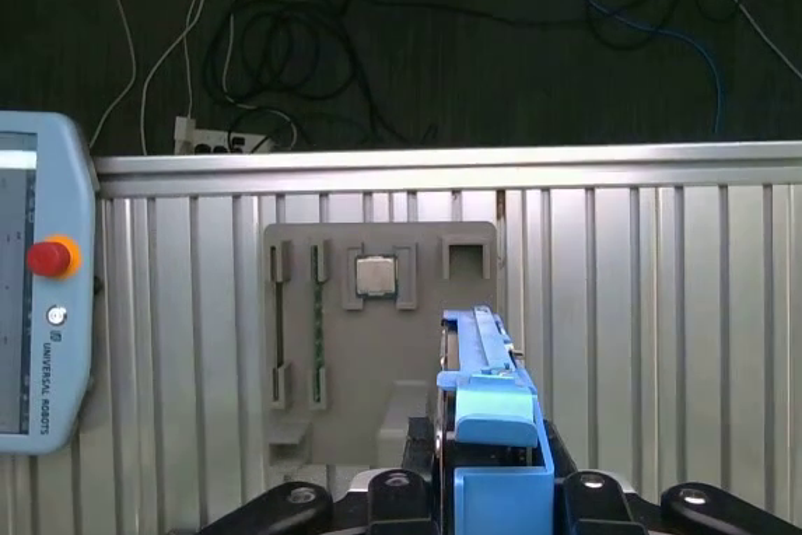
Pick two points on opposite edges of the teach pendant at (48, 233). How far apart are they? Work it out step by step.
Actual span ≈ 29.3 cm
Edge pixels: (48, 112), (48, 453)
Apparent span = 453 − 112 = 341 px
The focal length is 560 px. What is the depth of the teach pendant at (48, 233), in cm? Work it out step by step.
Distance from the camera = focal length × actual span ÷ apparent span = 560 × 29.3 ÷ 341 = 48.1 cm
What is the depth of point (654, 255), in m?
0.50
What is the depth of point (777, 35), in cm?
131.6
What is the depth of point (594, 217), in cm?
49.9
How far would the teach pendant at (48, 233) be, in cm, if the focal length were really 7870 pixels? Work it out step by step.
Distance from the camera = focal length × actual span ÷ apparent span = 7870 × 29.3 ÷ 341 = 676.2 cm
